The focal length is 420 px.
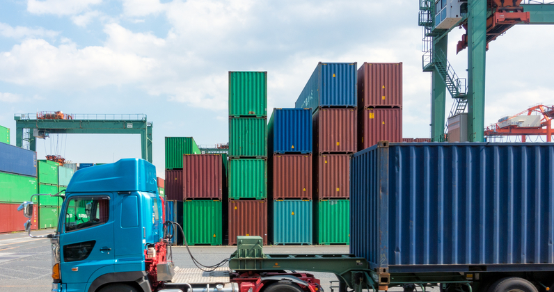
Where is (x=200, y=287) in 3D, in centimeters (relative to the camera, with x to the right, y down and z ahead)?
(-130, 240, 700)

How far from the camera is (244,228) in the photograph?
21694mm

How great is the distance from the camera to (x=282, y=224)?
21.4m

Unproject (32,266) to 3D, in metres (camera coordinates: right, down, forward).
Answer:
(-8.66, 4.27, 14.52)

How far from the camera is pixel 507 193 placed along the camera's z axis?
710 cm

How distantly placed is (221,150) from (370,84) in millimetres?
36400

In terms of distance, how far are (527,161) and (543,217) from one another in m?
0.97

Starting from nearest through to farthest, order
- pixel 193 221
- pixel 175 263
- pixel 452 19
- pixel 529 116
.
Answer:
pixel 175 263 → pixel 193 221 → pixel 452 19 → pixel 529 116

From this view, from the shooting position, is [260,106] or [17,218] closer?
[260,106]

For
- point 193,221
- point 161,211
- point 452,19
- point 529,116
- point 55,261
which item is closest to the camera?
point 55,261

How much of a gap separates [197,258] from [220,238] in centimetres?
558

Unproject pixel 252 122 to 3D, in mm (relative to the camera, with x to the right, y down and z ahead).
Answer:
(-1249, -1204, 21656)

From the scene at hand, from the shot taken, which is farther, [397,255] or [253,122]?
[253,122]

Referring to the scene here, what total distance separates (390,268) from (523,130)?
53.8 m

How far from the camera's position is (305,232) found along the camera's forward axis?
21.4 m

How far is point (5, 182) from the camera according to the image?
3446 cm

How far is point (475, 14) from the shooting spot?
2698 cm

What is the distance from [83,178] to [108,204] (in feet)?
2.12

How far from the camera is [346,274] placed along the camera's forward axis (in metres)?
7.59

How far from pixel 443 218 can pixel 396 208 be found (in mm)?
830

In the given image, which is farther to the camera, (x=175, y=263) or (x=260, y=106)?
(x=260, y=106)

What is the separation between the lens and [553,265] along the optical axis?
7.06 m

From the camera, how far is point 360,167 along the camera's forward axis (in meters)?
8.26
